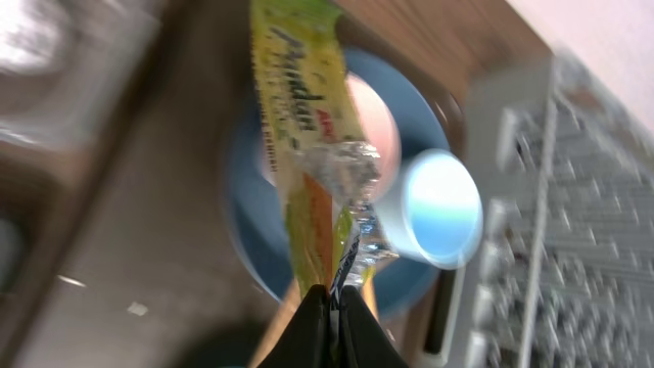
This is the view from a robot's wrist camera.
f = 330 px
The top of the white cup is 8.9 cm above the tabletop.
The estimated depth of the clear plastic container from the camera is 19.9 cm.
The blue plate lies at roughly 24.4 cm from the camera.
